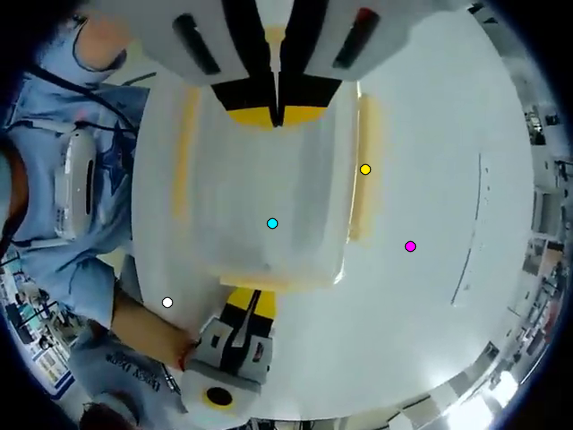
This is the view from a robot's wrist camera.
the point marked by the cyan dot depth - 21.2 cm
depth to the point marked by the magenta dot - 21.2 cm
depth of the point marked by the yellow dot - 20.0 cm
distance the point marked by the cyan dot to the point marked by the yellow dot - 12.5 cm
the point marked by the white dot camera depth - 23.5 cm
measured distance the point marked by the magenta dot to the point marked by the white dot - 36.9 cm
